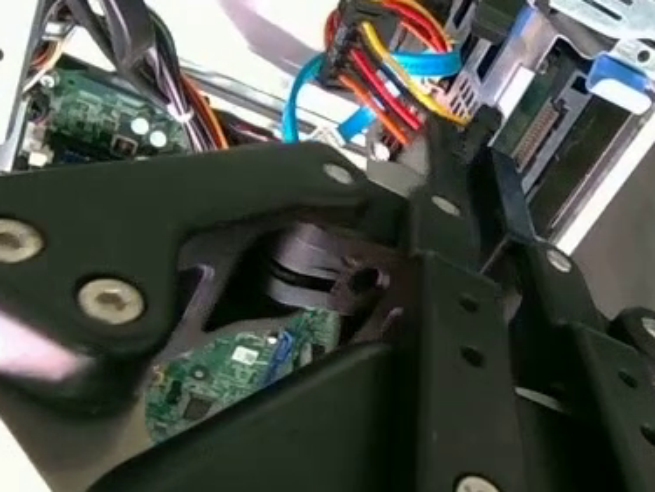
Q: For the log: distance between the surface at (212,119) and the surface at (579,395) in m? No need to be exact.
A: 0.21
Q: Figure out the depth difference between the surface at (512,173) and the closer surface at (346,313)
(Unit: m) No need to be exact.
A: 0.03
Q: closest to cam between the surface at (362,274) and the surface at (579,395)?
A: surface at (579,395)
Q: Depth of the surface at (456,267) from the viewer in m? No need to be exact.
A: 0.10
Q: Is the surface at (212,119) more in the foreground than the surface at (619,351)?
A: no
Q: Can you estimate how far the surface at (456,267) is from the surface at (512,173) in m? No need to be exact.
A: 0.06
